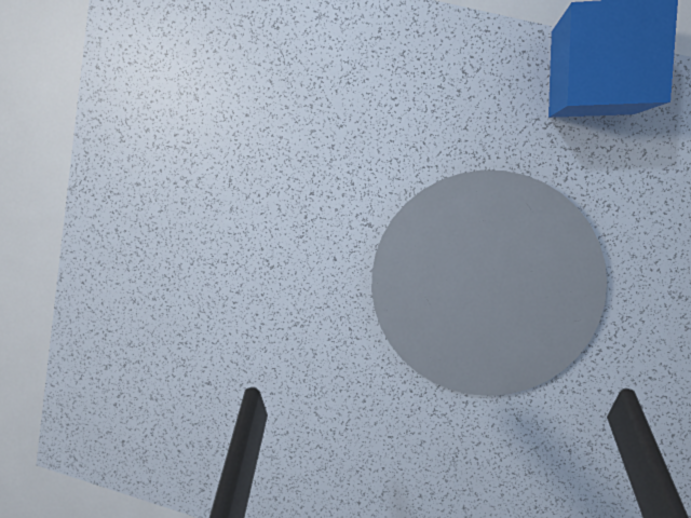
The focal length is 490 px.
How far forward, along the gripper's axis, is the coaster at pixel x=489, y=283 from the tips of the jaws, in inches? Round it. 3 in.
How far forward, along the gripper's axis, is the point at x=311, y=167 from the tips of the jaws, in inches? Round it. 4 in.
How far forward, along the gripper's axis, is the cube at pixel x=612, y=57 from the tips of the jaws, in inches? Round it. 4 in.
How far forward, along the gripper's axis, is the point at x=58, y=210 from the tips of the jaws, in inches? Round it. 4 in.
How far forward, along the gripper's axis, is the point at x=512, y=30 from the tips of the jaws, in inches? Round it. 5 in.
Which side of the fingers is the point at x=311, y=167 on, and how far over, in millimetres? 49 mm left.
